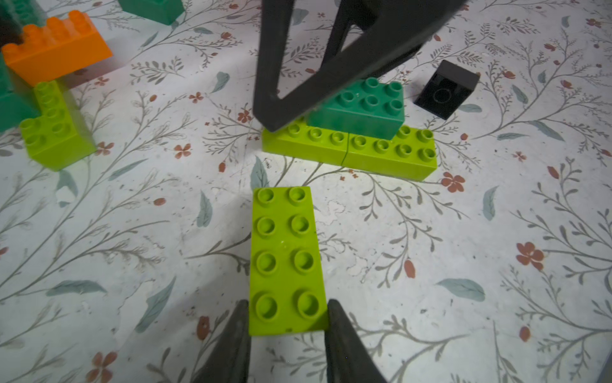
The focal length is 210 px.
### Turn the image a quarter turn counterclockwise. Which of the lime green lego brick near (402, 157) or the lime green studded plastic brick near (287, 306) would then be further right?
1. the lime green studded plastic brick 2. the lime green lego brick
1.

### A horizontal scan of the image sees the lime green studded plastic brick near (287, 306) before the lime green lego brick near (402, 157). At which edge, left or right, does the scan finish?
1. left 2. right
2.

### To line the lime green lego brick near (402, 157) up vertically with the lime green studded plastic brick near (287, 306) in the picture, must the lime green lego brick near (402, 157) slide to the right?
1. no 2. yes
1.

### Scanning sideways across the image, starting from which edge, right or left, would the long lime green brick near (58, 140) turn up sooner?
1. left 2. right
1.

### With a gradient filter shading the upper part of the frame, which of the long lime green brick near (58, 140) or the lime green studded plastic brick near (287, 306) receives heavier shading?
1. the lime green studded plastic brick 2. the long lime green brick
2.

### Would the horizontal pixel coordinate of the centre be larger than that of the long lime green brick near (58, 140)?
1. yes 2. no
1.

